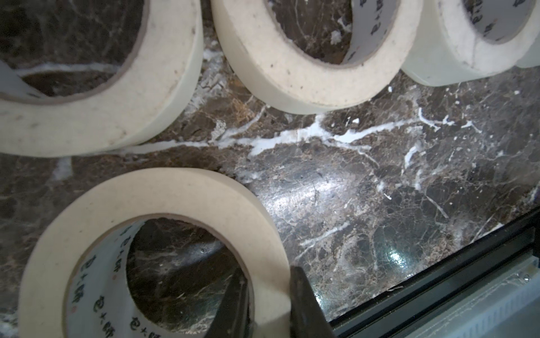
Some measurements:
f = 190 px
[request] Given the gripper's current pointing direction, how far ahead of the fingertips is the freed roll at 475,37? In mm, please. No need to be exact.
[reply] 81 mm in the pointing direction.
[request] The gripper must shift which way to line up with the freed roll at 475,37, left or right?
[reply] Right, as far as I can tell.
